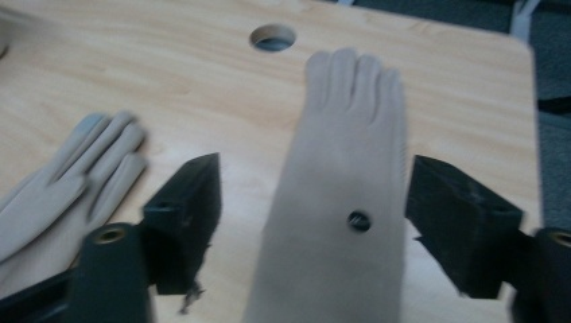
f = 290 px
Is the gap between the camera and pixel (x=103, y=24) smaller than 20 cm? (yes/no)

no

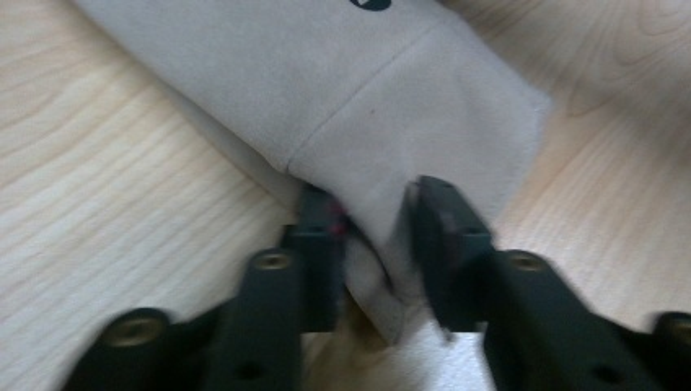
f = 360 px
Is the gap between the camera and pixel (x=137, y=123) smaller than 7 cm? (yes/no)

no

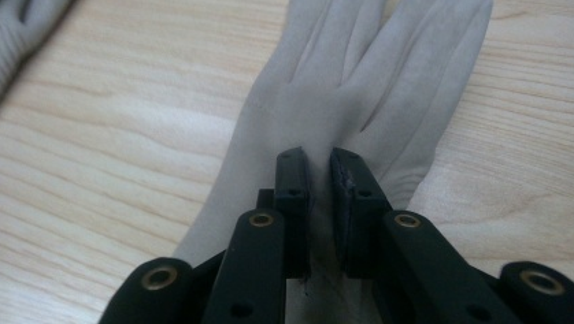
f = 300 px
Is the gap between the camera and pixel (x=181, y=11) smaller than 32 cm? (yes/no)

yes

